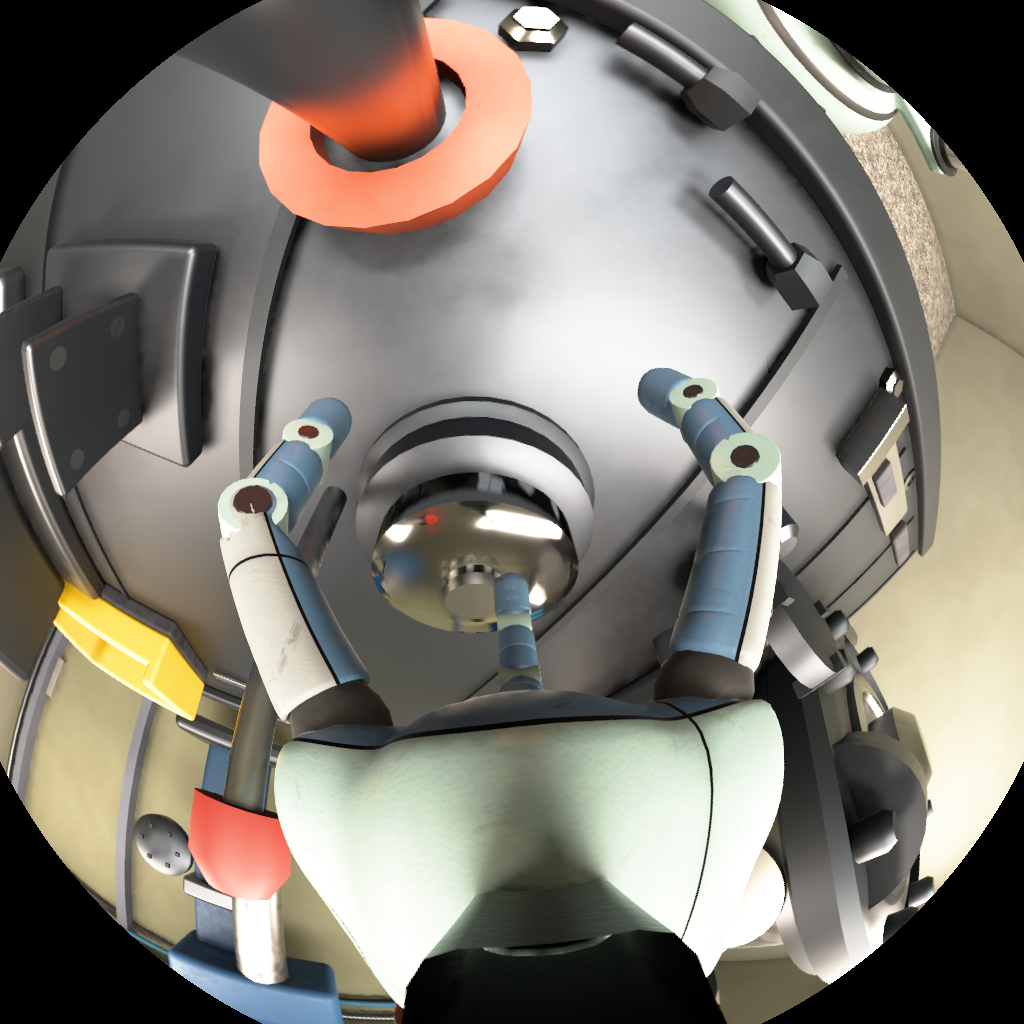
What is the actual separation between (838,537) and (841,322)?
396mm

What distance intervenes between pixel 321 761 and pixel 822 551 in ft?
2.27

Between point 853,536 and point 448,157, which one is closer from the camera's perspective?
point 448,157

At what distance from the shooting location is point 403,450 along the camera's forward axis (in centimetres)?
22.3

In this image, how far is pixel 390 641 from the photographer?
1.540 ft

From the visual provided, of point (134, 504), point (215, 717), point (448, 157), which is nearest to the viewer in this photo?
point (448, 157)

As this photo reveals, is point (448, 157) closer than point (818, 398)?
Yes

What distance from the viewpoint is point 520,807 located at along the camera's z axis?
0.064 feet

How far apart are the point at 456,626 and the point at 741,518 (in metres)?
0.26

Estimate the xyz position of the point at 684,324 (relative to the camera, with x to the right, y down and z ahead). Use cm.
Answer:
(13.2, -14.3, 21.3)

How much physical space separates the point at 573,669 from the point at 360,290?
0.64 meters

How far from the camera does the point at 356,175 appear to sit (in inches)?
3.96

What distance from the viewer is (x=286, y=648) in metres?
0.05

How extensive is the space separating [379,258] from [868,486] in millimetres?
637

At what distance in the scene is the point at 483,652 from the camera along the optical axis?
50.6cm

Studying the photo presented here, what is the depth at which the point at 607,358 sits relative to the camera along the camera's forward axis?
9.10 inches

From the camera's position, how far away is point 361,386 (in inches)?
9.01

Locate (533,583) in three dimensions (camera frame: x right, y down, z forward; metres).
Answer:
(0.016, 0.052, 0.245)

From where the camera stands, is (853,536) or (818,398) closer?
(818,398)

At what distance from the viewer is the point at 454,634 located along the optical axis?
1.518 feet

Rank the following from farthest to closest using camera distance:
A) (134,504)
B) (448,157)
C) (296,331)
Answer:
(134,504), (296,331), (448,157)

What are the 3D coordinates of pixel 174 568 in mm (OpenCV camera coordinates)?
(-519, 87, 341)

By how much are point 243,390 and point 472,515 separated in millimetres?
212
